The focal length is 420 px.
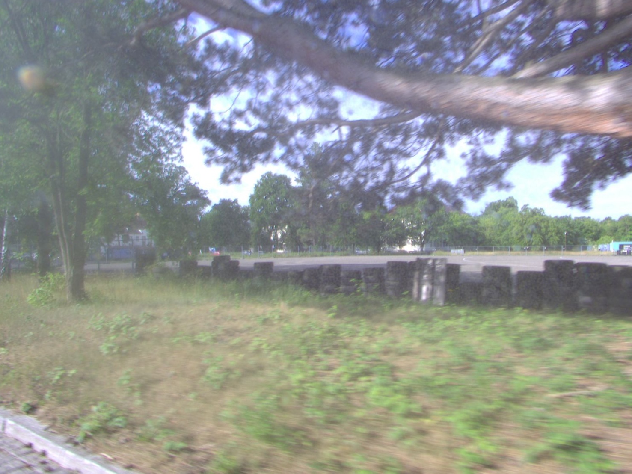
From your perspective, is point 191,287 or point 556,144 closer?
point 556,144

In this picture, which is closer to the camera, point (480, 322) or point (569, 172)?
point (480, 322)

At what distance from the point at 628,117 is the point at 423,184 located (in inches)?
240

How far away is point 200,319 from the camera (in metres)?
7.38

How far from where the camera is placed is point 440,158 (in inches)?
414

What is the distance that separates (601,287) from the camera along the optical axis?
27.3 ft

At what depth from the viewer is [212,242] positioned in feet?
48.5

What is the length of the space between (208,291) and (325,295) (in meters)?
3.38

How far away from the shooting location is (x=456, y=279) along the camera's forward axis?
10.2 m

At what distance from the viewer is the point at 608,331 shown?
6118 mm

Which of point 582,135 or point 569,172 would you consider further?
point 569,172

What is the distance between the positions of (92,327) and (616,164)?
36.1 ft

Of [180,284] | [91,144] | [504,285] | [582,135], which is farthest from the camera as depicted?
[180,284]

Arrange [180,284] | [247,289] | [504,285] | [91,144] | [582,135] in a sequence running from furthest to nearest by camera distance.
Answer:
[180,284] → [247,289] → [91,144] → [504,285] → [582,135]

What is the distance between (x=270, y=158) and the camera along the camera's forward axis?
10.9 m

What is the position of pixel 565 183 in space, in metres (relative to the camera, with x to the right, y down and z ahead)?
(5.94, -1.23, 9.62)

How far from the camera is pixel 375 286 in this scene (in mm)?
11259

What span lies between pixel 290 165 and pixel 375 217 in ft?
8.12

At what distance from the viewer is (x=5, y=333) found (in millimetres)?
6703

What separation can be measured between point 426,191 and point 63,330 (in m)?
7.69

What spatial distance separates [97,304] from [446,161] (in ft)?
28.1

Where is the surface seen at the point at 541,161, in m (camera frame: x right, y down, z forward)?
(4.98, -1.61, 8.97)

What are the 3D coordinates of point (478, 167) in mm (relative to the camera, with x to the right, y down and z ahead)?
(3716, -1540, 9370)
